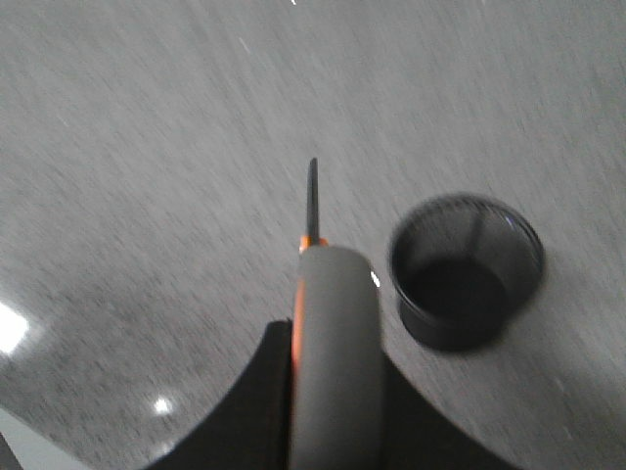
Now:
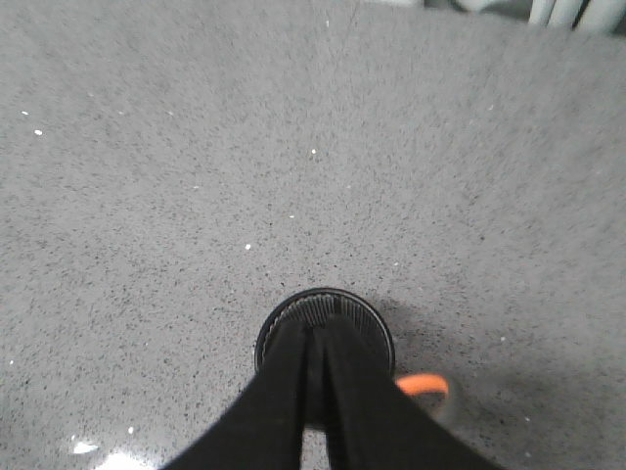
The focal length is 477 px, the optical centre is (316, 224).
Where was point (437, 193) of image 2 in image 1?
[593, 146]
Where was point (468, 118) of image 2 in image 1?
out of view
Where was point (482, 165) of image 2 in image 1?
out of view
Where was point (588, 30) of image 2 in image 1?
out of view
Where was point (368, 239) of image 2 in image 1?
[509, 186]
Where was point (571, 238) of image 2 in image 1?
out of view
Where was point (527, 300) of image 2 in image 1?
out of view
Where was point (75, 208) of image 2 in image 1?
[217, 138]
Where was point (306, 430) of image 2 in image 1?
on the gripper
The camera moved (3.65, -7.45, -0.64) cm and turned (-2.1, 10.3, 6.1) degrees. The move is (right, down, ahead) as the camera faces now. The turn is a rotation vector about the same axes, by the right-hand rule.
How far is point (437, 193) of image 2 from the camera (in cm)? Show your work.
In image 1: (593, 146)
Lens distortion: small
With the camera's turn undone = (593, 146) rotated by (2.1, -10.3, -6.1) degrees = (480, 112)
Shift in y = 112 − 193 = -81 px
Pixels from centre = 112 − 224 = -112 px
Depth = (focal length × move down − pixels from centre × move ahead) ÷ shift = (477 × (-7.45) − (-112) × (-0.64)) ÷ (-81) = (-3553.65 − 71.68) ÷ (-81) = -3625.33 ÷ (-81) = 44.8 cm
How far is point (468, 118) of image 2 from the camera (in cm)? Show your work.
In image 1: out of view, so can't triangulate
Depth ≈ 48.7 cm
